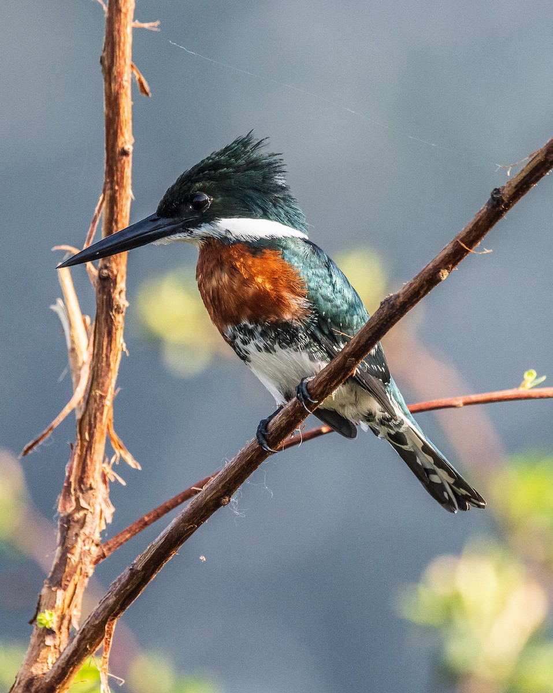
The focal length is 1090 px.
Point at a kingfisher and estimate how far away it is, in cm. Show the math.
Position in the image: (281, 302)
Endpoints: (181, 177), (455, 510)
Size in pixels = √((455 − 181)² + (510 − 177)²) = 431 px
Physical size ≈ 22.5 cm
Depth = focal length × physical size / size in pixels = 1090 × 22.5 / 431 = 56.9 cm
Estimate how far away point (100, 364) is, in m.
0.492
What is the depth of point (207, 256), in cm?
57.1
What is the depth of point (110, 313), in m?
0.489
